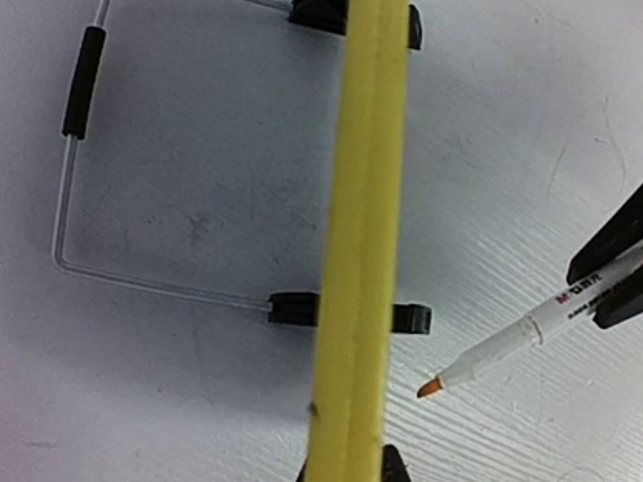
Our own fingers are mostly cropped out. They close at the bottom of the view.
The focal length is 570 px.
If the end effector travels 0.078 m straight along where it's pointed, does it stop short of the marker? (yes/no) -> no
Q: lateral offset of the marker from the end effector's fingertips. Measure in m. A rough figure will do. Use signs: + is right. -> 0.06
